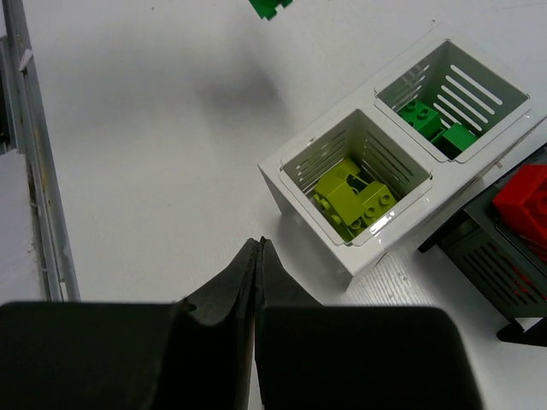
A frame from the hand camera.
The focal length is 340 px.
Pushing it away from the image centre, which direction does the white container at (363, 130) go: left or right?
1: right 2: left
1
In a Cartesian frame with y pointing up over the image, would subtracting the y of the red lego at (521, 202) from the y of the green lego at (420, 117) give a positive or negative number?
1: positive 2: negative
1
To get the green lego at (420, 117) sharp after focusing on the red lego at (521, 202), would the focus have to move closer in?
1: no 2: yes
1
